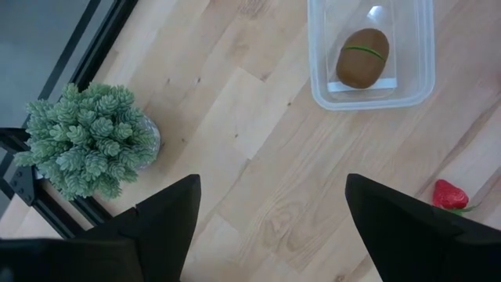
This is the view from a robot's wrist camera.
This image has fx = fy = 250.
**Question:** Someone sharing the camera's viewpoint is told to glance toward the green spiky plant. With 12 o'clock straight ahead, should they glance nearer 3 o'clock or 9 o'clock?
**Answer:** 9 o'clock

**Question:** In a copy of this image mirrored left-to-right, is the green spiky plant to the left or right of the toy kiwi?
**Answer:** right

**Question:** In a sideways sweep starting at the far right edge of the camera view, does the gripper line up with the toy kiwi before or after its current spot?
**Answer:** before

